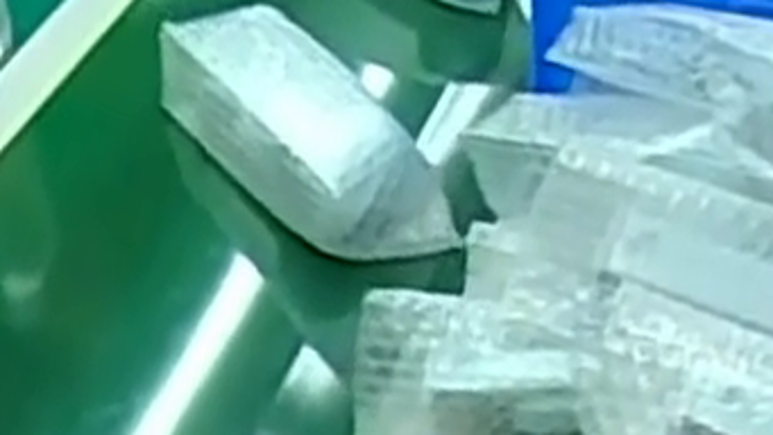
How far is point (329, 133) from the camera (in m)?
0.91
